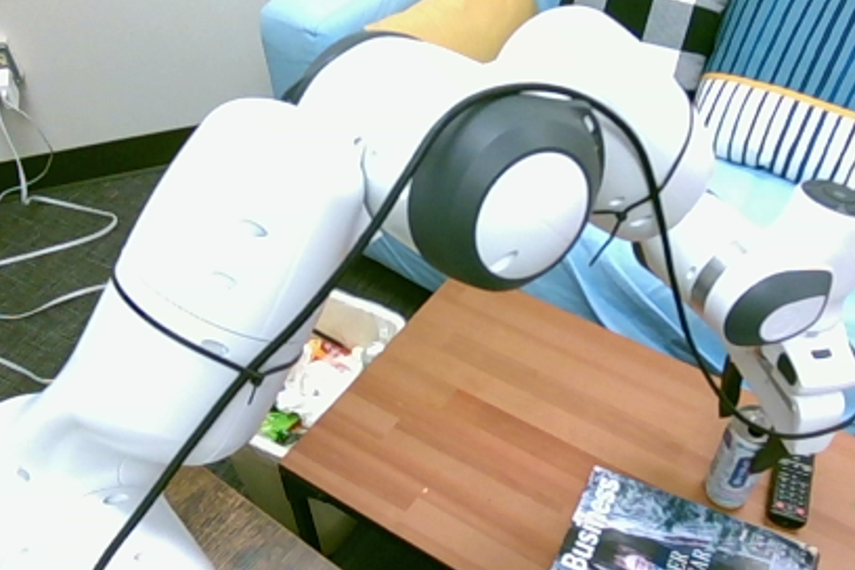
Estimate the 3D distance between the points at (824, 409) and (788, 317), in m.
0.13
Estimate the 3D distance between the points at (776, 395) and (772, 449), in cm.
7.2
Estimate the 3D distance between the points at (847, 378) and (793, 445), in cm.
8.9
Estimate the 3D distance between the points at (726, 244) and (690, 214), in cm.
19.0
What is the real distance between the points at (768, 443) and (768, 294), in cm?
25.7
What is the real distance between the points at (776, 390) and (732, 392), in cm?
11.9
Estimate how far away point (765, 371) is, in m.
0.86
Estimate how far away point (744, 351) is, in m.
0.90
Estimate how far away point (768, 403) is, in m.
0.86
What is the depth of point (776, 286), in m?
0.70
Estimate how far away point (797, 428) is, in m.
0.80
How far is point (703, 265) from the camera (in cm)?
73.5
